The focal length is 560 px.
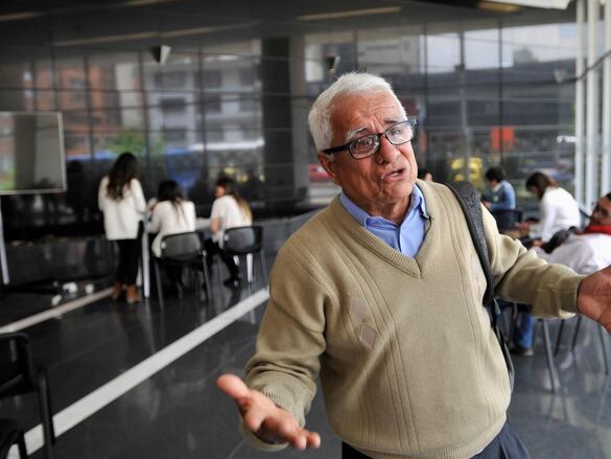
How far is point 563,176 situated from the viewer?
44.1 ft

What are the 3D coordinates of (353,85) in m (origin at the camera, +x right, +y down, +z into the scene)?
(0.11, -0.33, 1.27)

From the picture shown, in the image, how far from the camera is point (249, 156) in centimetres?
1073

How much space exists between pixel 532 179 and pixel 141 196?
4.31 m

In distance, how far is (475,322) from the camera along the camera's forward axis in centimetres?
128

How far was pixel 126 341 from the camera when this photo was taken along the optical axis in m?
4.98

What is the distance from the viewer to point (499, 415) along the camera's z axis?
135 cm

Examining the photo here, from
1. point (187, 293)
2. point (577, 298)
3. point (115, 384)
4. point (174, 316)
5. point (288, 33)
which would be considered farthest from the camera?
point (288, 33)

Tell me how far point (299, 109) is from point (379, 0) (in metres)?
3.04

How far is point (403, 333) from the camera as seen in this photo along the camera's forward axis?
1.21 meters

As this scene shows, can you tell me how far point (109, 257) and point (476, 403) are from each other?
7.05m

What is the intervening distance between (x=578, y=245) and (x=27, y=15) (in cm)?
806

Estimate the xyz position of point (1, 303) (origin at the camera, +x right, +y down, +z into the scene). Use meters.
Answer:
(-3.44, 0.84, 6.51)

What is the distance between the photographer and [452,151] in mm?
12870

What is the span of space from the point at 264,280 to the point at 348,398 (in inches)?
234

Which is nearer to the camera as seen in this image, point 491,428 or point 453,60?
point 491,428

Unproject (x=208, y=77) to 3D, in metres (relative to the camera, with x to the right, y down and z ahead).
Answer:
(-1.76, -2.76, 10.28)

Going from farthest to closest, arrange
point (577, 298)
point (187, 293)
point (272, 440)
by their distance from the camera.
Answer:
1. point (187, 293)
2. point (577, 298)
3. point (272, 440)

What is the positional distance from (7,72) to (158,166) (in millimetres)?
2634

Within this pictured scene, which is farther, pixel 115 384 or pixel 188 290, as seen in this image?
pixel 188 290

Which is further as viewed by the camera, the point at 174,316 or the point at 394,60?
the point at 394,60

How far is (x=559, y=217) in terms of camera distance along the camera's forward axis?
18.4ft

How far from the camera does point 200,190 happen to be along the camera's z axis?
33.8 ft
